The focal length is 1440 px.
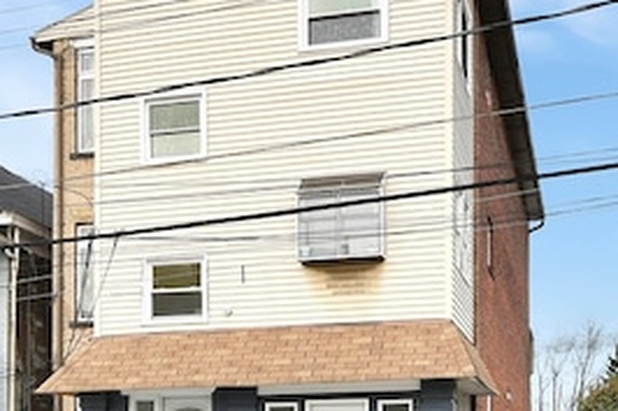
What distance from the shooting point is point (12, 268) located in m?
25.2

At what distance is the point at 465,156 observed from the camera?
2260 cm

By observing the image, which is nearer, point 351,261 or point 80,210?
point 351,261

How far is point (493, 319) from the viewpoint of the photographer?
27523 mm

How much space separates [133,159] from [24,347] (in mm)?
5069

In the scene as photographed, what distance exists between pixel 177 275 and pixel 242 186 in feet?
5.76

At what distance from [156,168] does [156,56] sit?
1.75 meters

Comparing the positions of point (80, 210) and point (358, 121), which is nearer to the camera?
point (358, 121)

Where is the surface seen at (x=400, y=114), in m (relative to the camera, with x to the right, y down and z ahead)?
(1.34, -1.33, 21.17)

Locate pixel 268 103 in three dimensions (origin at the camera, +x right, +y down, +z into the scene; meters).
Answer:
(-0.62, -1.55, 21.92)

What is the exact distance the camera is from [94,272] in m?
23.3

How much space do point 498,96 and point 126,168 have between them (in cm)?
989

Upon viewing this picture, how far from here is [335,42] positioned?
21674mm

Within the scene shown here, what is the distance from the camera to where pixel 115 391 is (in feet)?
70.7

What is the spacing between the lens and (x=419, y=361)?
20.0 meters

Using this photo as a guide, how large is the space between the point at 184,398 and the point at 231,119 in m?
4.33

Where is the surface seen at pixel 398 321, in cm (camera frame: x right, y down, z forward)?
(129, 168, 2070)

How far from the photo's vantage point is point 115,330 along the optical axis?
22254 millimetres

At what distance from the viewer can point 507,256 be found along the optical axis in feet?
103

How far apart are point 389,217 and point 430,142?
4.07ft
